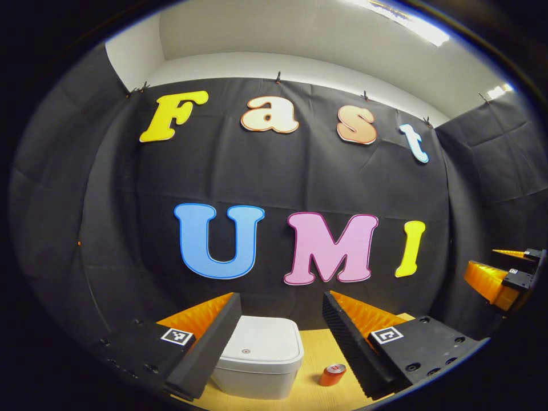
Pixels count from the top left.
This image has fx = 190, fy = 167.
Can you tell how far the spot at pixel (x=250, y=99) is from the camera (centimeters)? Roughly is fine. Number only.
68

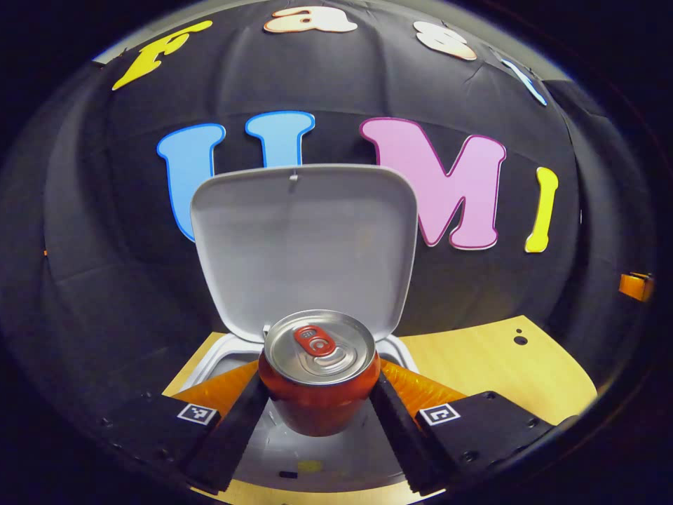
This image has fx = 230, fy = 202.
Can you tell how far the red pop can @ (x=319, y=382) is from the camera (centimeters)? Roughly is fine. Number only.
8

